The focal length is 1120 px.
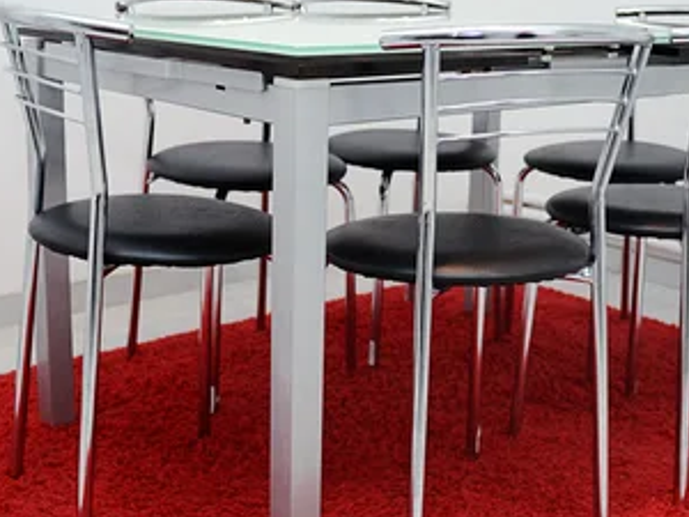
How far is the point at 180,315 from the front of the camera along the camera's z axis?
118 inches

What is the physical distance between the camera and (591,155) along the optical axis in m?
2.56

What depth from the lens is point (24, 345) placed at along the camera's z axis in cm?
197

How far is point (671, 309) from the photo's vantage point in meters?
3.17

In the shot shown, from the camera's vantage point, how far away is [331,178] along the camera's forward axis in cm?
242

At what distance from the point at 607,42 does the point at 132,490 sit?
111 cm

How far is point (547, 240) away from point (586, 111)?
1933 millimetres

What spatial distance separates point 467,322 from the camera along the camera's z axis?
2.97 meters

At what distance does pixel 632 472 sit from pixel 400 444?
1.44ft

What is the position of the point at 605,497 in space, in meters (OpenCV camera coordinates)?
(0.42, 0.38, 1.82)

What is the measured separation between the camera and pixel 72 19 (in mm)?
1621

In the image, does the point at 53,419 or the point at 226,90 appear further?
the point at 53,419

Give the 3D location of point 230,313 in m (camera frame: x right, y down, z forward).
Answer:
(-0.31, 0.15, 3.04)

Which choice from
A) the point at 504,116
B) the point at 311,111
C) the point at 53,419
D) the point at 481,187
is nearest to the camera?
the point at 311,111

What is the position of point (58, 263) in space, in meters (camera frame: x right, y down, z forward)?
(-0.55, 0.01, 2.17)

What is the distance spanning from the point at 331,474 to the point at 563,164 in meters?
0.92

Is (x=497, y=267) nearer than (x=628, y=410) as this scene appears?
Yes

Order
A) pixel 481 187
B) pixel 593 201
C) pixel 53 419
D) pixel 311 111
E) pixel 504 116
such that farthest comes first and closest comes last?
1. pixel 504 116
2. pixel 481 187
3. pixel 53 419
4. pixel 593 201
5. pixel 311 111

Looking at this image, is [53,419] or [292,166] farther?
[53,419]

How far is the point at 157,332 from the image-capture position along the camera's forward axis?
2861 mm

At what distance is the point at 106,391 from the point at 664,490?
117 centimetres

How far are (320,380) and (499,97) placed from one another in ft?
1.69

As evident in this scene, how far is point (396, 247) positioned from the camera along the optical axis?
1735 millimetres
